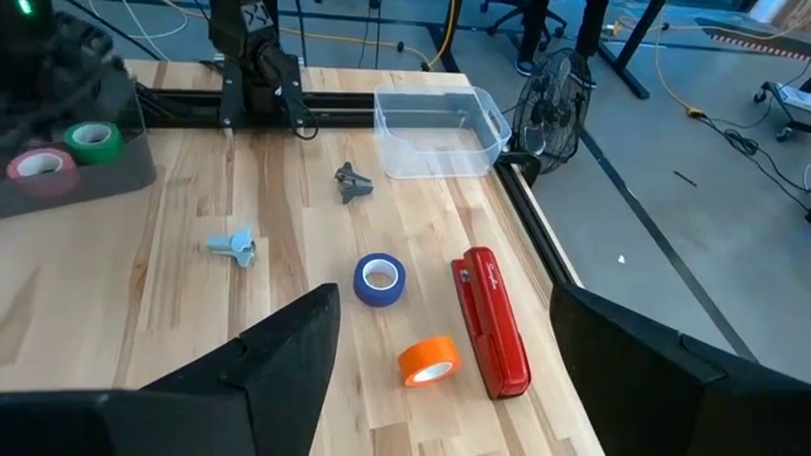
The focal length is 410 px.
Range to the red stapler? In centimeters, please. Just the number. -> 43.8
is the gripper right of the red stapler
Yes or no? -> No
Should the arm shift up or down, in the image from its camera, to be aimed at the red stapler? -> down
